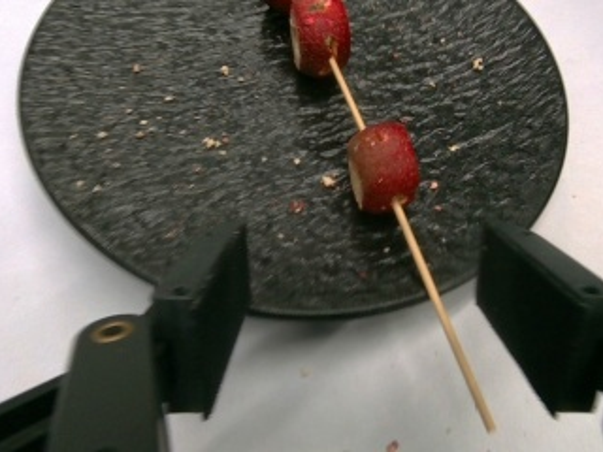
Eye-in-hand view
Prompt: what depth is pixel 313,170 at
(in cm)
Response: 15.2 cm.

Prompt: Which of the skewer near 440,309 and the plate near 157,142 is at the greater distance from the camera?
Response: The plate.

Prompt: Farther one, pixel 421,125 or pixel 351,373?
Response: Pixel 421,125.

Prompt: Please compute the straight-line distance between the plate near 157,142 and pixel 421,125. (in cm)
Response: 10.2 cm.

Prompt: Between pixel 400,321 and pixel 259,127, what's closest to the camera?
Response: Pixel 400,321.

